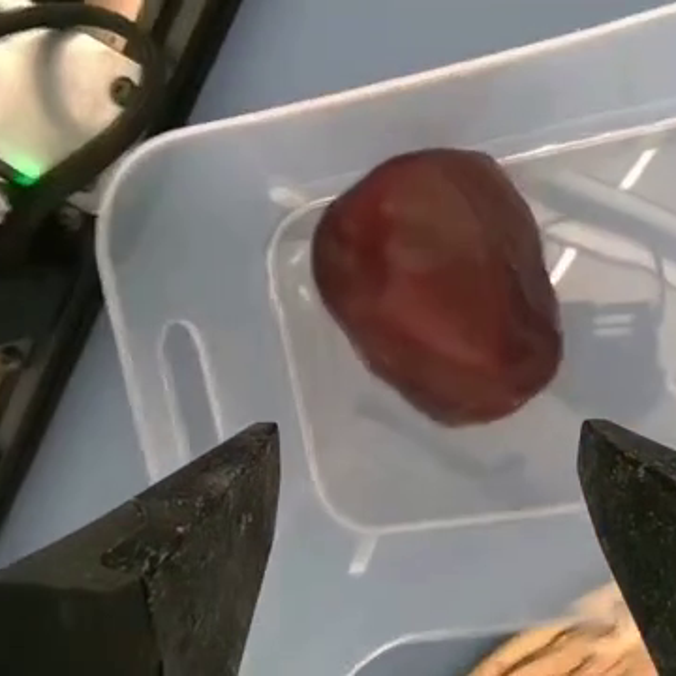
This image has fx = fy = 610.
- gripper-frame vertical shift to the small dark-red fruit: up: 0.8 inches
- tool tip to the small dark-red fruit along axis: 1.4 inches
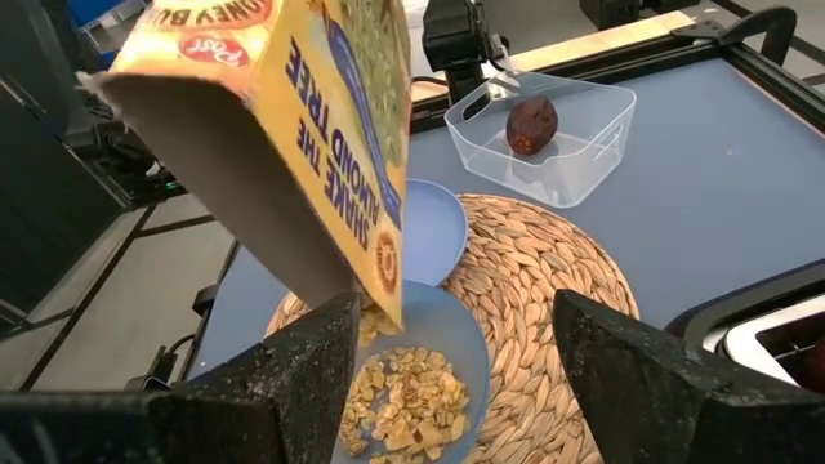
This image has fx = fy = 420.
- tool tip to the small dark-red fruit along axis: 16.9 inches
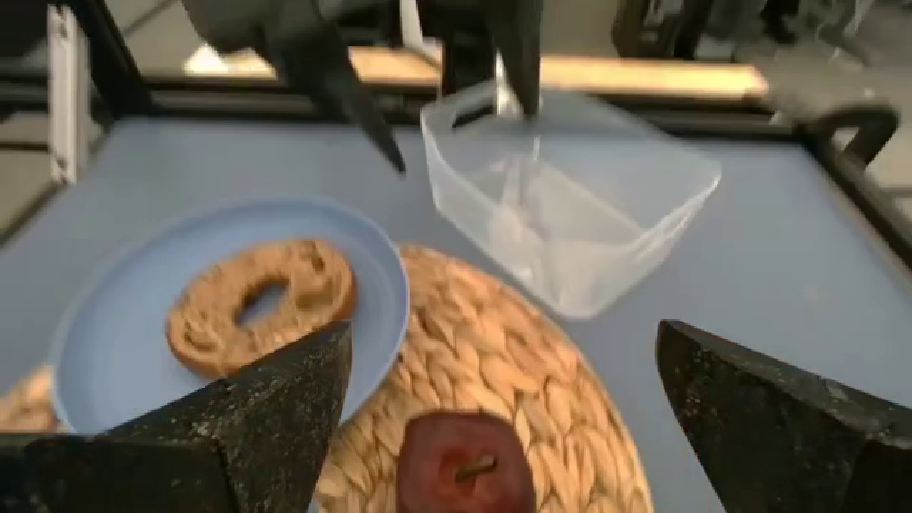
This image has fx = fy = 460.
- tool tip to the fruit along axis: 1.7 inches
